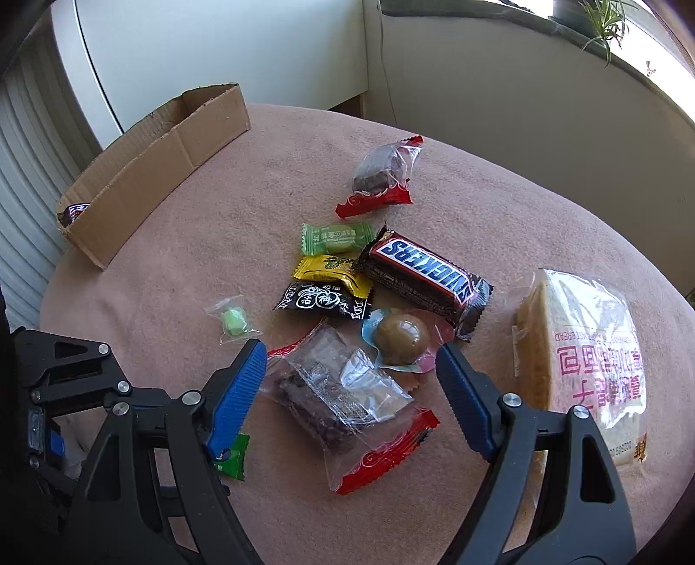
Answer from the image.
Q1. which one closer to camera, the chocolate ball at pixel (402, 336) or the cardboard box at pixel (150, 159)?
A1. The chocolate ball.

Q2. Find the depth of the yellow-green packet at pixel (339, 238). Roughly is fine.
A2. 17 centimeters.

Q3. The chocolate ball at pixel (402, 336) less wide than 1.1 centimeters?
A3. No.

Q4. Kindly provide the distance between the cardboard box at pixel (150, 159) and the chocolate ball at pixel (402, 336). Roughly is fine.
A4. 26 centimeters.

